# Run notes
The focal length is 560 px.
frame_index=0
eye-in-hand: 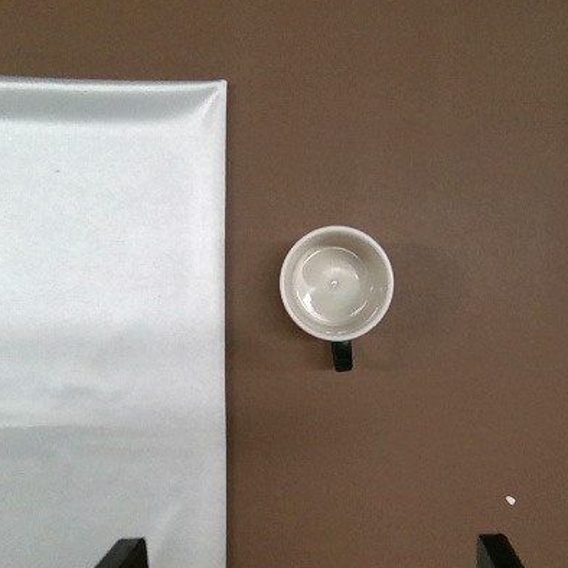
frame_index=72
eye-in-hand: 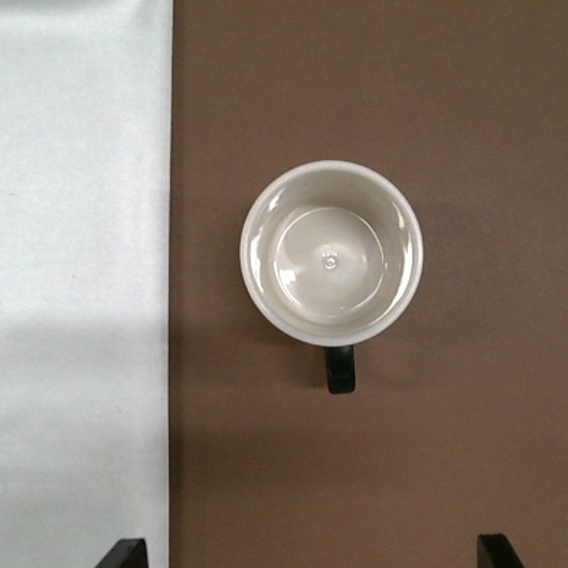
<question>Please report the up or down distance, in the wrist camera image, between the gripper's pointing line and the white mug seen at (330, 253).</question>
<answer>Moving 9.3 cm up aligns it.</answer>
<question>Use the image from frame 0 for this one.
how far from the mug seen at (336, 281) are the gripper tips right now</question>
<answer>39.9 cm, roughly.</answer>
